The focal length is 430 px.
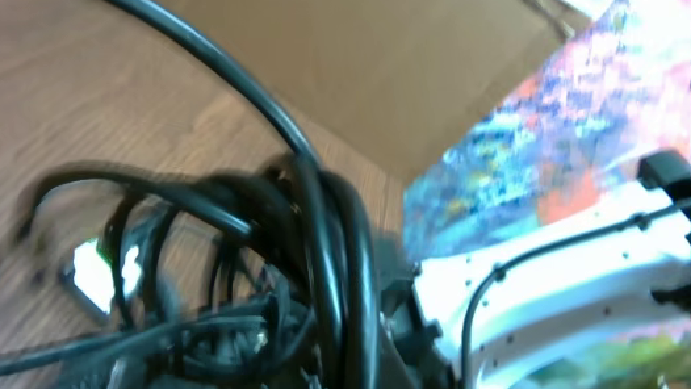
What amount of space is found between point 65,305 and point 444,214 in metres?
0.795

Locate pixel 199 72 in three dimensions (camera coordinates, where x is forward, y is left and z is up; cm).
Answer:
(75.0, 25.6, 21.3)

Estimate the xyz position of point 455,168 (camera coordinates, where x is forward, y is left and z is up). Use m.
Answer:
(0.946, -0.244, 0.057)

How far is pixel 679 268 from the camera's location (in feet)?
0.884

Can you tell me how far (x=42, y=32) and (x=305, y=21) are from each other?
0.409 meters

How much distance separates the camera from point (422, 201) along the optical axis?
1012 mm

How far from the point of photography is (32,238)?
0.417m

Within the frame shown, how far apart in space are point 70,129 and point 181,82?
0.222m

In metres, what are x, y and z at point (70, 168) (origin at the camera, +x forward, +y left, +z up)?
(0.488, 0.313, 0.029)

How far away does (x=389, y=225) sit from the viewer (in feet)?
2.699

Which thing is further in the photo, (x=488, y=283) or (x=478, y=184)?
(x=478, y=184)

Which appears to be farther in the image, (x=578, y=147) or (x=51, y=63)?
(x=578, y=147)

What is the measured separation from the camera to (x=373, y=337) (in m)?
0.076

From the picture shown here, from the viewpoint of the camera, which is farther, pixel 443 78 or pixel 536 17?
pixel 443 78

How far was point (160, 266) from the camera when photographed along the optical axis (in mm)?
484

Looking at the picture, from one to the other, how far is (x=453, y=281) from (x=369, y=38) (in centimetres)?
59.9

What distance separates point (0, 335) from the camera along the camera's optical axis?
35.7 cm

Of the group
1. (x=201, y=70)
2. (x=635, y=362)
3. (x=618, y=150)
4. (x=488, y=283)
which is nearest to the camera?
(x=488, y=283)

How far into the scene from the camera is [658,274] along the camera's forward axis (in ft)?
0.900

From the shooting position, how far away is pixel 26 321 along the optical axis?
37.5 cm

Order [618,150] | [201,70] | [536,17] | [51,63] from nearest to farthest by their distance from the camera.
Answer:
[51,63]
[536,17]
[201,70]
[618,150]

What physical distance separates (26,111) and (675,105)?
101.4 centimetres
